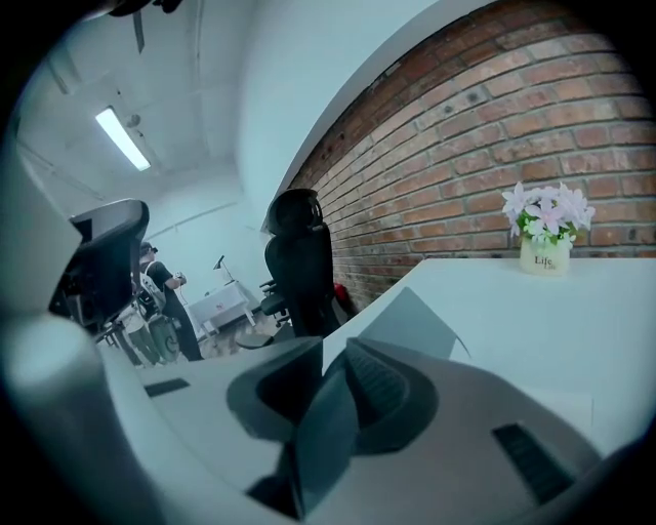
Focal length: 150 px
the point at [359, 155] depth (from camera) ... 61.0 cm
the point at [220, 285] camera distance ... 241.1 cm
the point at [202, 228] camera range ... 232.9 cm
the point at [366, 295] observed depth ... 100.8 cm
